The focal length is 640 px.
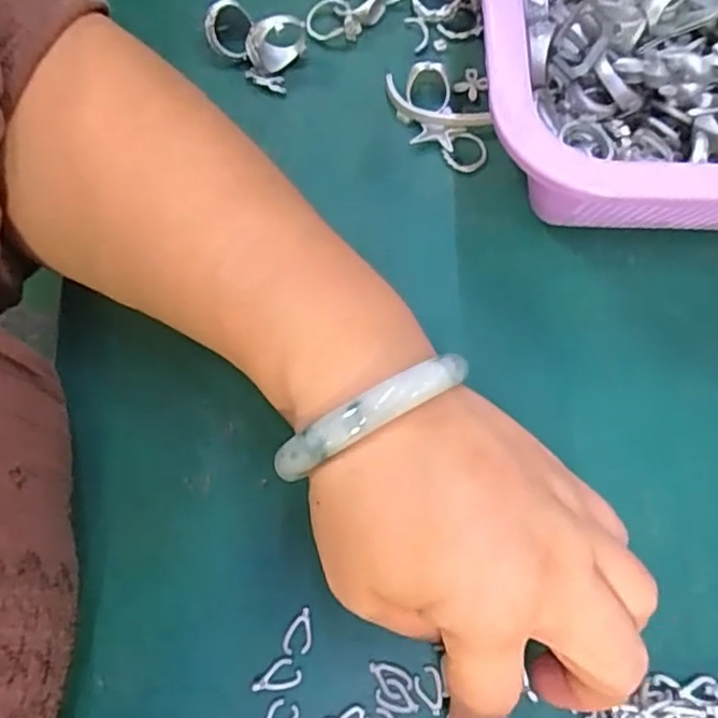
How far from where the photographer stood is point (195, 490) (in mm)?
248

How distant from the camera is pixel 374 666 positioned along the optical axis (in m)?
0.229

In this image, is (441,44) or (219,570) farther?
(441,44)

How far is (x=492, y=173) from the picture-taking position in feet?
0.938

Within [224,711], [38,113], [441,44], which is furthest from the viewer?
[441,44]

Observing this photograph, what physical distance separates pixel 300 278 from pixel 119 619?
14.4cm

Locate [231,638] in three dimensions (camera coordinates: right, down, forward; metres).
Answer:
(-0.046, 0.102, 0.233)

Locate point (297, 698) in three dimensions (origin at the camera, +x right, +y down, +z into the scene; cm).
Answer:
(-2.2, 12.0, 22.7)

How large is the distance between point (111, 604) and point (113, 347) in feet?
0.326

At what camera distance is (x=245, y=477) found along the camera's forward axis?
0.249m

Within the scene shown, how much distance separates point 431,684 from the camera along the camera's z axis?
8.94 inches

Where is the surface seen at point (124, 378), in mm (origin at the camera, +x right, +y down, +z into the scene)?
(-97, 8, 263)

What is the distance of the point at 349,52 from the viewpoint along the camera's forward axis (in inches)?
12.08

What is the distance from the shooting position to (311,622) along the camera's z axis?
233mm

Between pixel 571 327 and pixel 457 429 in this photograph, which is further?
pixel 571 327

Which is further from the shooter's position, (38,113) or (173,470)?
(173,470)

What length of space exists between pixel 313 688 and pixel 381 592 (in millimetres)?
76

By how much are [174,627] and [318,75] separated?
0.248m

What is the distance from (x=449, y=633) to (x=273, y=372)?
88mm

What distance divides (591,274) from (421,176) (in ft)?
0.282

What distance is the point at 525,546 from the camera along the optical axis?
0.172 metres

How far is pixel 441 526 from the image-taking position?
16.9 cm

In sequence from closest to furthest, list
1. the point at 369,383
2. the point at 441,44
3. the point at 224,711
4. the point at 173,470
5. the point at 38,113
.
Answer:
the point at 369,383 → the point at 38,113 → the point at 224,711 → the point at 173,470 → the point at 441,44
